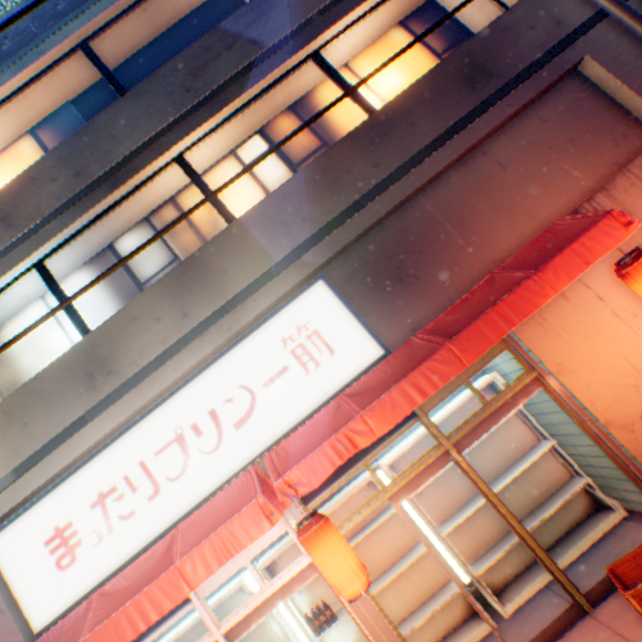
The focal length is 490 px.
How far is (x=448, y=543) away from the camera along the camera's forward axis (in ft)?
26.1

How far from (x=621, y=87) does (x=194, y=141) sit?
641cm

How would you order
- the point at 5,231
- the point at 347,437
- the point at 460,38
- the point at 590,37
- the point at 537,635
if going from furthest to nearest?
1. the point at 460,38
2. the point at 590,37
3. the point at 5,231
4. the point at 537,635
5. the point at 347,437

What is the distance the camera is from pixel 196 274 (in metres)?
7.06

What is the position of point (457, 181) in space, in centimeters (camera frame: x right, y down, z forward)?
(201, -210, 768)

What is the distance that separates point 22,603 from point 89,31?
9168 millimetres

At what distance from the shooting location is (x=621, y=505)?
777cm

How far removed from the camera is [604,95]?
26.2ft

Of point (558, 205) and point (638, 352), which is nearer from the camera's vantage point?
point (638, 352)

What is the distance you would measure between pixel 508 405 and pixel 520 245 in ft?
7.64

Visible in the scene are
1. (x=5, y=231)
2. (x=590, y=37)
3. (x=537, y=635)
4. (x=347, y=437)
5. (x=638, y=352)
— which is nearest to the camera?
(x=347, y=437)

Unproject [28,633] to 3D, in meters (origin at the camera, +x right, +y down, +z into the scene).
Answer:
(-3.86, 4.12, 5.99)

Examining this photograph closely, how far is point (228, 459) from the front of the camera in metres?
6.66

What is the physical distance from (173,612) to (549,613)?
4861 millimetres

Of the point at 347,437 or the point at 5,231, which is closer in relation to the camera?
the point at 347,437

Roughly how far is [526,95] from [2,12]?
916 centimetres

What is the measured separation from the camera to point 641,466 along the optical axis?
6.48 m

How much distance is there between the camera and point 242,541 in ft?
17.4

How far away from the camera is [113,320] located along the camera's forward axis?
6.90m

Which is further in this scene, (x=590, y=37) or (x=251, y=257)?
(x=590, y=37)

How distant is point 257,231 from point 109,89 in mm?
4816

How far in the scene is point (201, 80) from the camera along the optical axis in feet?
25.7

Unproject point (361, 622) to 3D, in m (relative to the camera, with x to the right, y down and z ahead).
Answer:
(0.47, 3.73, 6.10)
